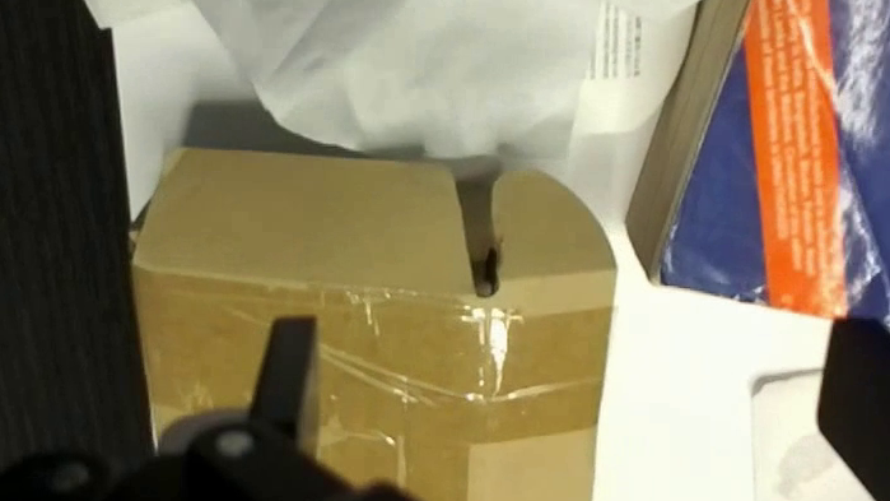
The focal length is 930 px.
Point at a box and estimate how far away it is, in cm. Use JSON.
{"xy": [385, 357], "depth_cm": 30.3}
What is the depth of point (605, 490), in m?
0.396
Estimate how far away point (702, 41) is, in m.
0.300
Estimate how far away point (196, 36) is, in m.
0.318
